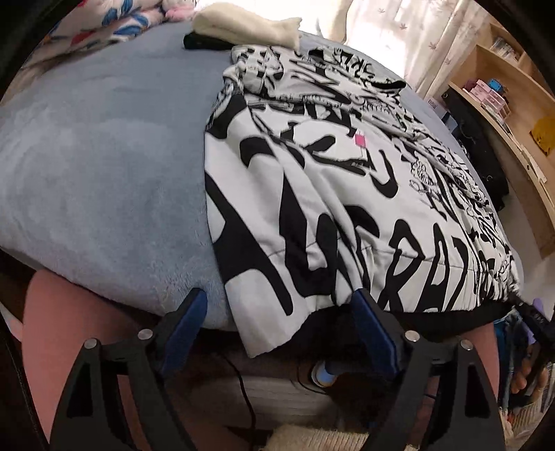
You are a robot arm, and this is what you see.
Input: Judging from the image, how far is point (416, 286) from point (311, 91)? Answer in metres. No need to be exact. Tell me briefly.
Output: Measured point to point, point (416, 286) and point (311, 91) are 0.29 metres apart.
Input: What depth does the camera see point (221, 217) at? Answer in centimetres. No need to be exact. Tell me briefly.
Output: The distance between the lens and point (221, 217) is 12 centimetres.
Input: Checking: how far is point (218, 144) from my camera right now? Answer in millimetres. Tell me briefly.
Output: The depth of point (218, 144) is 140 millimetres.
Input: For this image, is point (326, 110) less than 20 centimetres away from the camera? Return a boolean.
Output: false
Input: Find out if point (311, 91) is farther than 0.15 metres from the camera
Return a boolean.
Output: true
